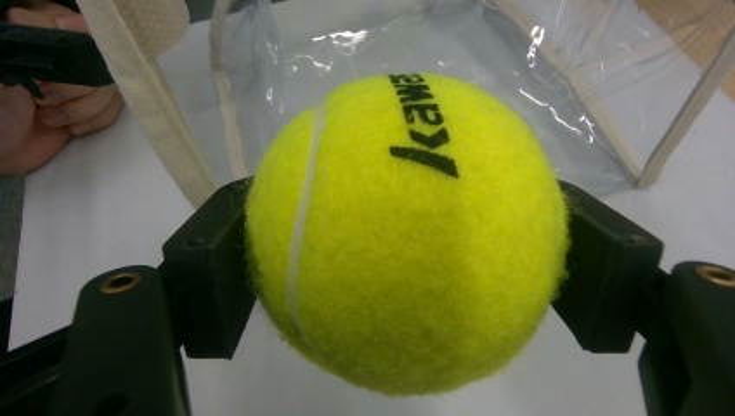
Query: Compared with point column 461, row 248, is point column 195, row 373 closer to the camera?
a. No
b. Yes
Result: a
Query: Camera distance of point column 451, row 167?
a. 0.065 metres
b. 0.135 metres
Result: a
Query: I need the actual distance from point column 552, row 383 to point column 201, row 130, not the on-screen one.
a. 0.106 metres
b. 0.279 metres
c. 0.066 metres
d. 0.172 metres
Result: b
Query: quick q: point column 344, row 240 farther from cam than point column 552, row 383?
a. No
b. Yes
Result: a
